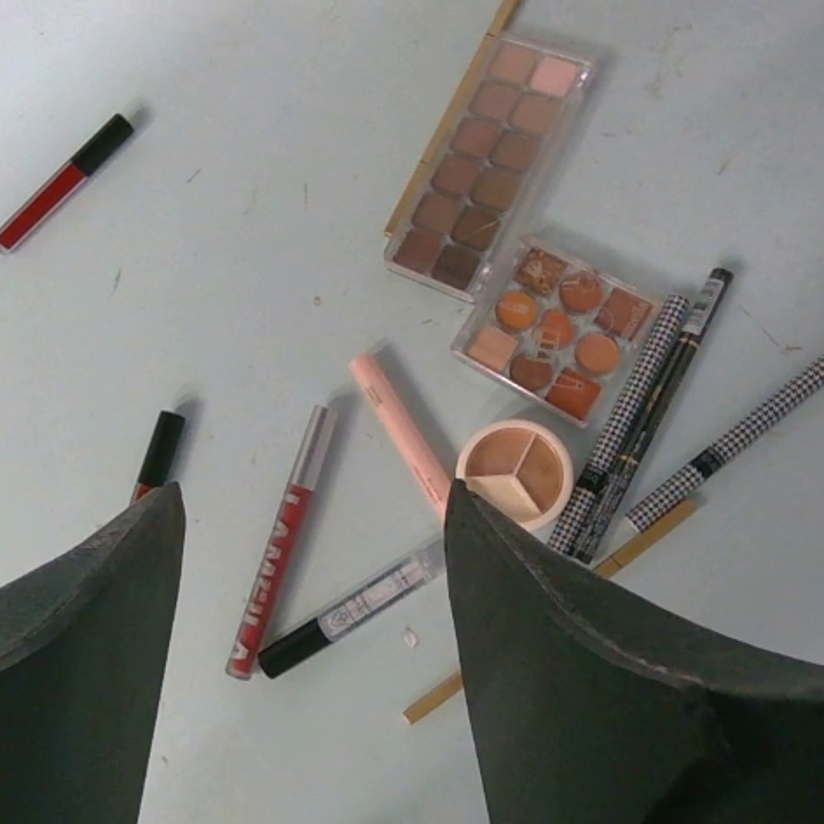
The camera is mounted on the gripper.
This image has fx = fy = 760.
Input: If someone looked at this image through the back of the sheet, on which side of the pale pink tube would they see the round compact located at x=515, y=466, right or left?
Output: left
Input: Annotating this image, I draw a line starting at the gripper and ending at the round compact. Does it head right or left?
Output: right
